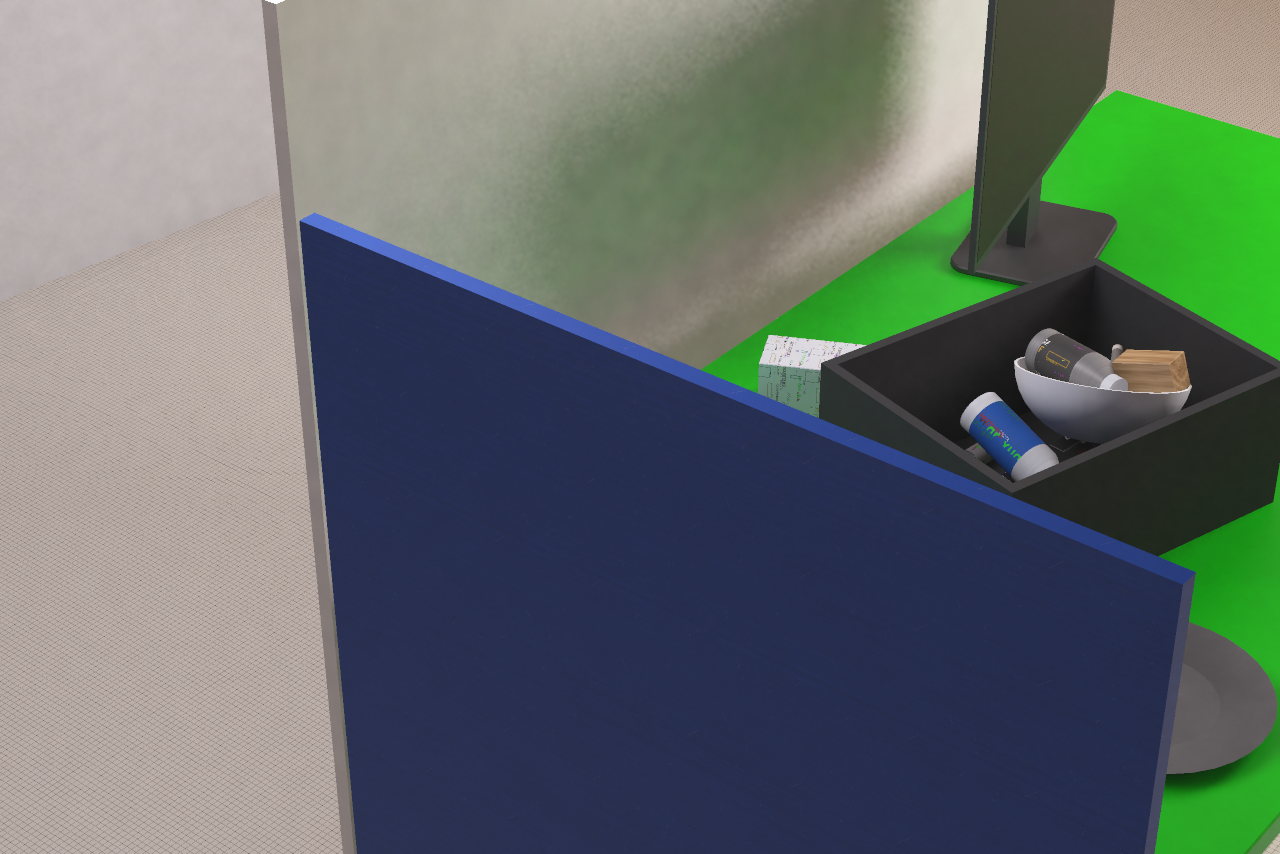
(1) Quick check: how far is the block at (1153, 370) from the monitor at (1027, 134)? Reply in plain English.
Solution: That's roughly 0.49 m.
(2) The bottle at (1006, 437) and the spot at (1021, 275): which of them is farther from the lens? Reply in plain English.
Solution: I think the spot at (1021, 275).
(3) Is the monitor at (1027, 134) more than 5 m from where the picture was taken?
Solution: no
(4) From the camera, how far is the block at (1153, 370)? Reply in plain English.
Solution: About 2.58 m from the camera.
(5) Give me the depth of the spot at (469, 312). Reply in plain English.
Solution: The depth is 2.17 m.
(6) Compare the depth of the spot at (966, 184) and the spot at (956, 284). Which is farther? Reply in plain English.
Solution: The spot at (966, 184) lies farther out.
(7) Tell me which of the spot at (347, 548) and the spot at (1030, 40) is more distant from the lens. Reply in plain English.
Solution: The spot at (1030, 40) lies farther out.
